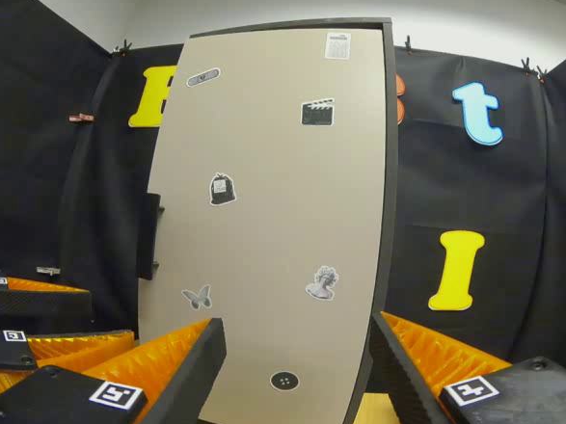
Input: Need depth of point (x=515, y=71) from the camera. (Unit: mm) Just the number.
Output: 793
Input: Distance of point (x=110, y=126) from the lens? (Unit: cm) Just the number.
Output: 101.6
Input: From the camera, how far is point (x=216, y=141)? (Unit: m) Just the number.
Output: 0.413
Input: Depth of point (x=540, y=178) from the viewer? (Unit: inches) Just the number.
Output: 29.3
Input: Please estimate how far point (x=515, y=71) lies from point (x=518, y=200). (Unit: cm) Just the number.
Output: 56.3
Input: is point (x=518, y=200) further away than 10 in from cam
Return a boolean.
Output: True
